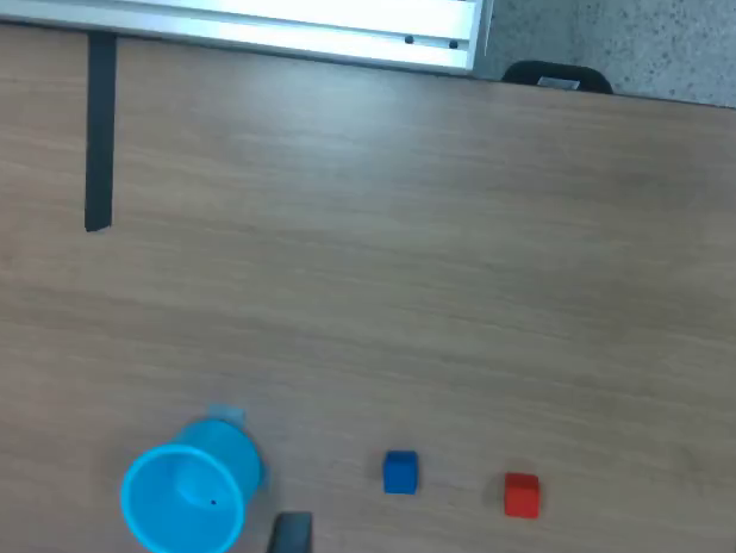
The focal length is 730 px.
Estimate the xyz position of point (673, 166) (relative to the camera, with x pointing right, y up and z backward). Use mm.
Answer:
(221, 80, -532)

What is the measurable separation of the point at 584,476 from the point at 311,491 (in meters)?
0.228

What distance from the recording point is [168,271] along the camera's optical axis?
60.8cm

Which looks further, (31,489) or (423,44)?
(31,489)

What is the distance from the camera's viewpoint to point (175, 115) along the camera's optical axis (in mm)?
580

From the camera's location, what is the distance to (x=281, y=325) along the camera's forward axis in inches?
23.72

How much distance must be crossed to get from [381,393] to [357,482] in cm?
8.3

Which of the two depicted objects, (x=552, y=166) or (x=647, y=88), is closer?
(x=552, y=166)

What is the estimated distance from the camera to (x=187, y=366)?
24.52 inches

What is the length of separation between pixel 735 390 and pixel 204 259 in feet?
1.405

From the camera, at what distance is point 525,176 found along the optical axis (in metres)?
0.549

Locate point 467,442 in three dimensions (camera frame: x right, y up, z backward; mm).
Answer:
(82, -137, -599)

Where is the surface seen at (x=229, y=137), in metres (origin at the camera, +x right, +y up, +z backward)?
(-0.110, 0.110, -0.577)

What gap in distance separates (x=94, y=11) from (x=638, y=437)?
52.6cm

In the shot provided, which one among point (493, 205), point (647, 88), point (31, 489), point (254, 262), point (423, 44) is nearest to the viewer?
point (423, 44)

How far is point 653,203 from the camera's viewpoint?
539 mm

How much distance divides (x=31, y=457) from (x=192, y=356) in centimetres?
18.6

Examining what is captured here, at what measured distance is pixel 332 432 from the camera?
2.018 feet

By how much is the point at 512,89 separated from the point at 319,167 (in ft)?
0.515

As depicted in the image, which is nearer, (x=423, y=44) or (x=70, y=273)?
(x=423, y=44)

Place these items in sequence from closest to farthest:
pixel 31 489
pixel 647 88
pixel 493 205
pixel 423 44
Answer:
pixel 423 44
pixel 493 205
pixel 31 489
pixel 647 88

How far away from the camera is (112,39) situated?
57.6 centimetres

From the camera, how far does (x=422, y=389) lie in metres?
0.595
